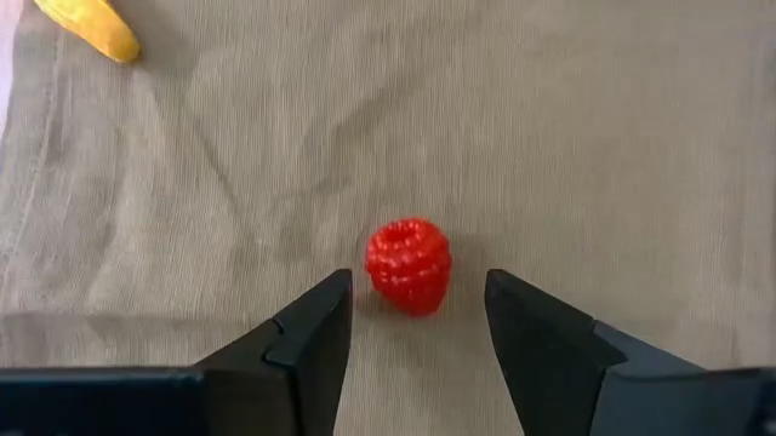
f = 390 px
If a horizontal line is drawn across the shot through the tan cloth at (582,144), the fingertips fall below it.
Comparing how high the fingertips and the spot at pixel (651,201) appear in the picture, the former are lower.
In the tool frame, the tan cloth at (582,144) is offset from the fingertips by 5 cm to the right, 4 cm up and 3 cm forward.
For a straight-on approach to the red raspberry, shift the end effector 1 cm to the left and 1 cm up.
